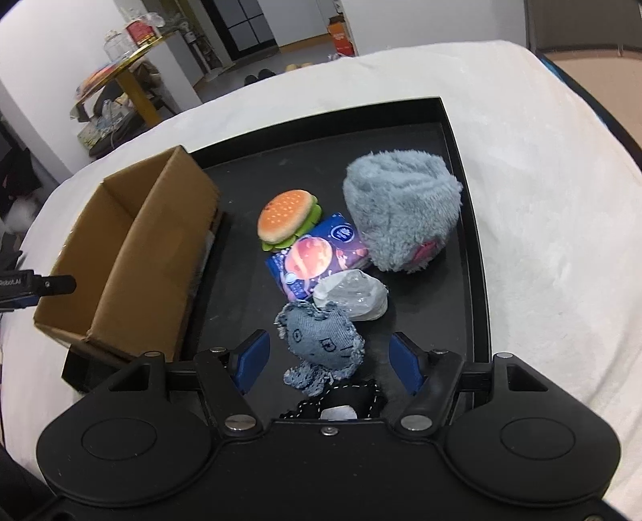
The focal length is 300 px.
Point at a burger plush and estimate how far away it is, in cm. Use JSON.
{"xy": [293, 212], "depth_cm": 24.0}
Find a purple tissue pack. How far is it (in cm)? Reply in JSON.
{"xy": [333, 247], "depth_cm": 22.4}
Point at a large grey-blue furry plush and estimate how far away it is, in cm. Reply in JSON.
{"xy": [402, 196], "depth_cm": 17.4}
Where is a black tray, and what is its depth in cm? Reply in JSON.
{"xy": [437, 304], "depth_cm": 19.8}
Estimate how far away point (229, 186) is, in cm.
35.1
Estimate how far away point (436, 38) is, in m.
1.08
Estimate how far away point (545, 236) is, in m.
0.19
